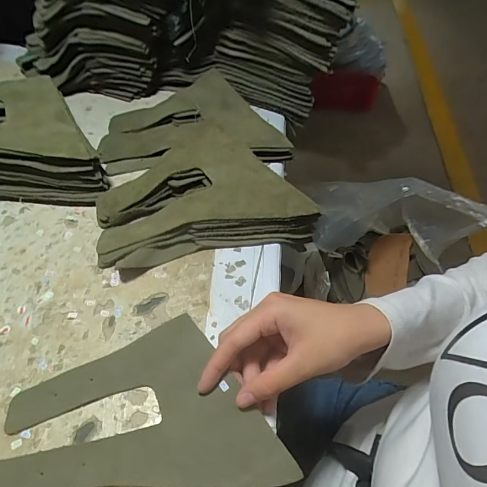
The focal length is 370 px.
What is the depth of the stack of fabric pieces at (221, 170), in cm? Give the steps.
Edge pixels: (96, 205), (318, 206)
Actual span ~ 24.9 cm
Span in pixels = sqrt((318 - 96)**2 + (206 - 205)**2) = 222 px
Distance = focal length * actual span / span in pixels = 370 * 24.9 / 222 = 41.5 cm
